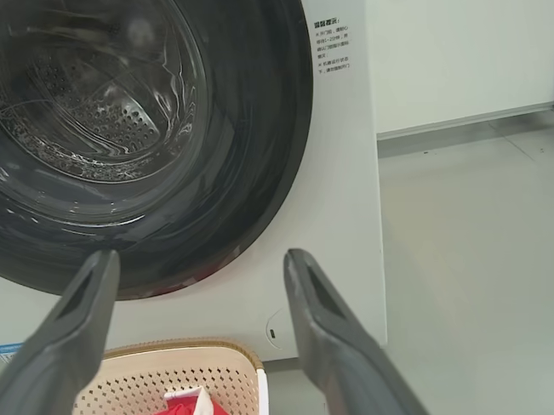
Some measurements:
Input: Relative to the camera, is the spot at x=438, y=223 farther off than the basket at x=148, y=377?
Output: Yes.
